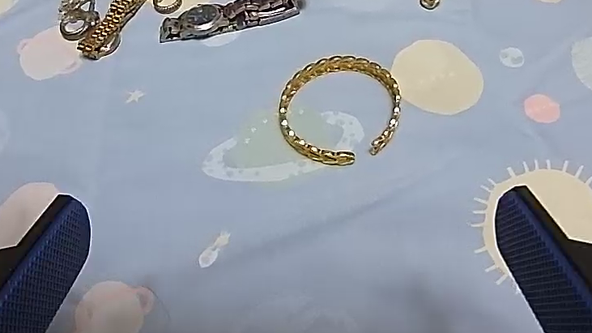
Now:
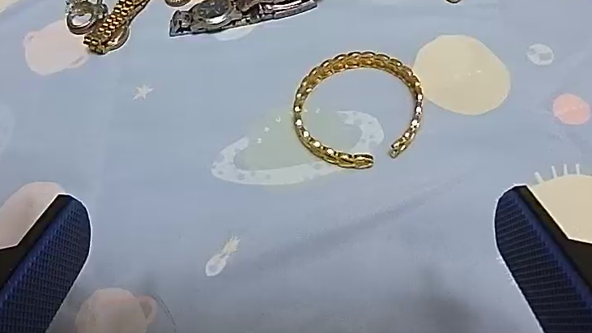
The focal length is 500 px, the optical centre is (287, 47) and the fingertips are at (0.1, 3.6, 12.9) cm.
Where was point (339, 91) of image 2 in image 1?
[321, 93]
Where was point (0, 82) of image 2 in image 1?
out of view
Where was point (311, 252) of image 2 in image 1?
[296, 244]
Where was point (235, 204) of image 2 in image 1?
[225, 200]
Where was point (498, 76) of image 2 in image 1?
[471, 78]
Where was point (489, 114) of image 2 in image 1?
[463, 114]
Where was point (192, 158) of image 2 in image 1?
[182, 157]
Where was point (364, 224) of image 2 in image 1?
[346, 217]
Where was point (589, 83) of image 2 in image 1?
[559, 83]
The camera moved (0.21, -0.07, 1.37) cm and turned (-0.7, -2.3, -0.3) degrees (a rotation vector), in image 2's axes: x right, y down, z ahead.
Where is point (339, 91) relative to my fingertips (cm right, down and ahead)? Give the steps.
Match in image 1: (321, 93)
Lens distortion: small
With the camera's turn undone = (321, 93) rotated by (0.7, 2.3, 0.3) degrees = (341, 87)
Parallax in y = 87 − 91 = -4 px, too small to triangulate
Depth by eye ≈ 23.0 cm
Right of the camera = (x − centre x) × depth ÷ focal length = (339 − 287) × 23.0 ÷ 500 = 2.4 cm
Down from the camera = (y − centre y) × depth ÷ focal length = (91 − 47) × 23.0 ÷ 500 = 2.0 cm
From the fingertips = (right, down, depth) − fingertips = (2.4, 2.0, 23.0) − (0.1, 3.6, 12.9) = (2.3, -1.6, 10.1) cm
Between the fingers? no
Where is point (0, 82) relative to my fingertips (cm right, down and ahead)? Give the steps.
Match in image 1: out of view, so can't triangulate
Depth by eye ≈ 25.7 cm
Right of the camera ≈ -16.8 cm
Down from the camera ≈ 2.0 cm
From the fingertips = (right, down, depth) − fingertips = (-16.8, 2.0, 25.7) − (0.1, 3.6, 12.9) = (-16.9, -1.6, 12.8) cm
Between the fingers? no
